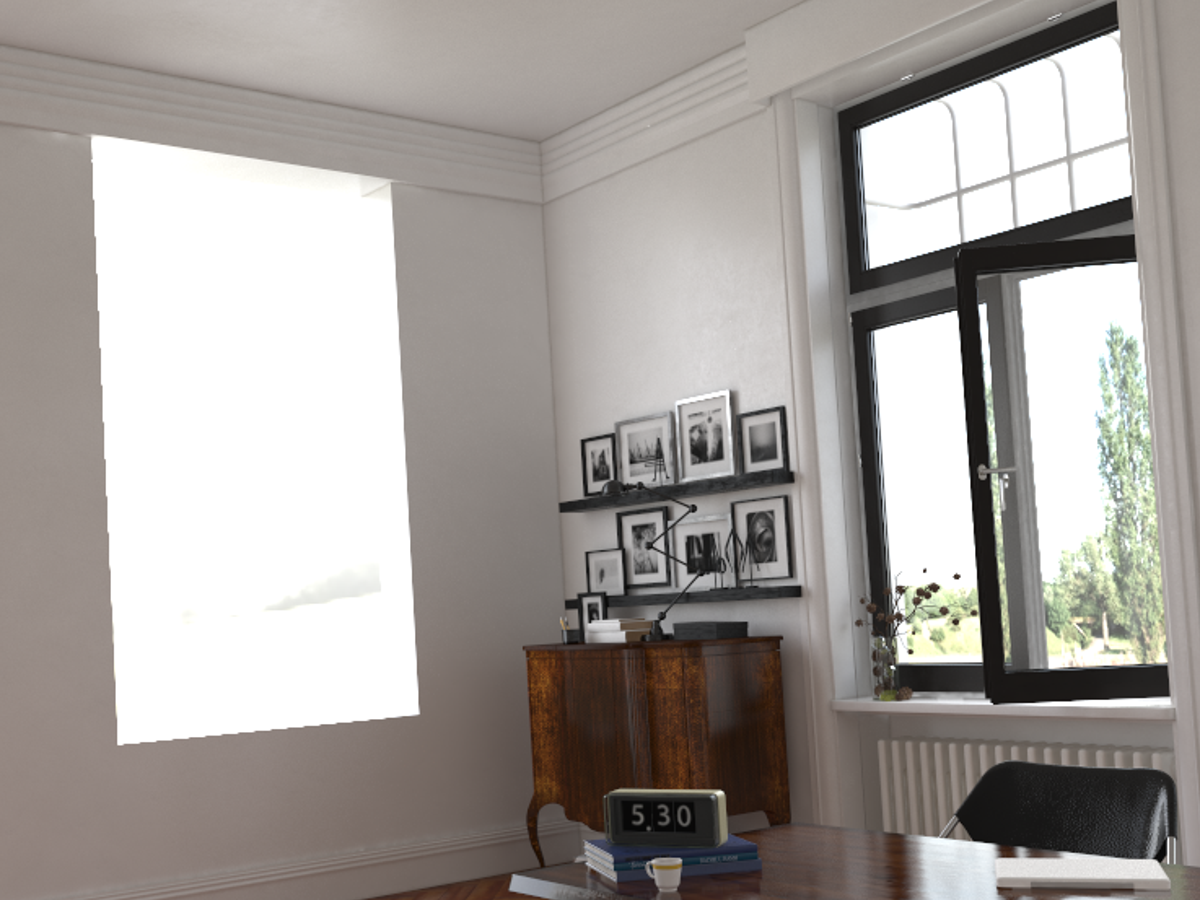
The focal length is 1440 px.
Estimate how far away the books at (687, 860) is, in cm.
341.4
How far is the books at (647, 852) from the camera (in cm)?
341.5
